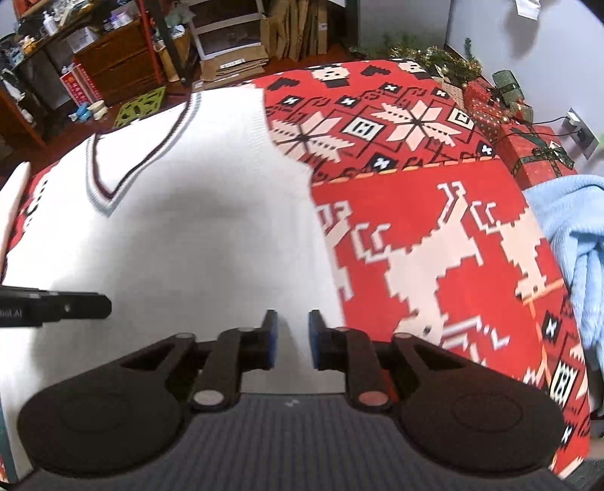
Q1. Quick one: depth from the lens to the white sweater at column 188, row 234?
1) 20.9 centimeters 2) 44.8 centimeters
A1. 1)

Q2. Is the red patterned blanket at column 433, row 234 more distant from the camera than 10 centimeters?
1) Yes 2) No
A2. 1)

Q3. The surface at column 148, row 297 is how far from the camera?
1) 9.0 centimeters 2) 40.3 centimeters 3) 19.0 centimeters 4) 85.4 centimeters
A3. 3)

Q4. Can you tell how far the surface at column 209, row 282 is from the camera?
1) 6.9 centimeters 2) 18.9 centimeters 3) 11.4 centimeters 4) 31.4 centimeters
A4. 2)

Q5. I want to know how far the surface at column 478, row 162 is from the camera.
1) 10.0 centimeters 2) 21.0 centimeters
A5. 2)

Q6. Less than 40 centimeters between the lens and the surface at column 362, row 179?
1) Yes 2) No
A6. 1)

